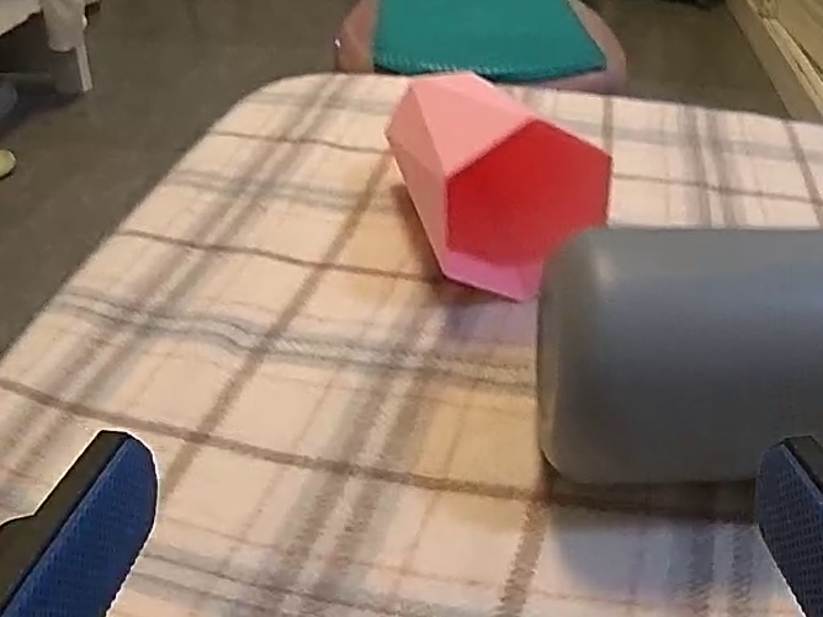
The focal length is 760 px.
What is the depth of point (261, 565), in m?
0.176
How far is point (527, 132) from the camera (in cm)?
24.1
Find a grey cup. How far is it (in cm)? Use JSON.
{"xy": [683, 350], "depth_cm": 16.6}
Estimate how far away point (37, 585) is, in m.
0.071
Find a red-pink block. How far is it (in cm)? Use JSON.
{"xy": [498, 182], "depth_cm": 24.5}
